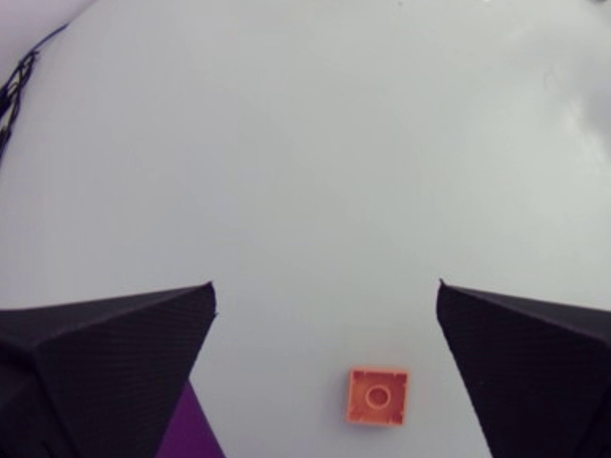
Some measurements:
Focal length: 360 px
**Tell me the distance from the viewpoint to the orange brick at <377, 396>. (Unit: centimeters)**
19.0 centimeters

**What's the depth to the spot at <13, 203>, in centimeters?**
36.3 centimeters

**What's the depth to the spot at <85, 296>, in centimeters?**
28.1 centimeters

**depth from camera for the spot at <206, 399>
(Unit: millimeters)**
226 millimeters

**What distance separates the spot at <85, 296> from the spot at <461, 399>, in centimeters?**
30.8 centimeters

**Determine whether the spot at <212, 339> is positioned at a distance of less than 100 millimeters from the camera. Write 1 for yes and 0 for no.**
0

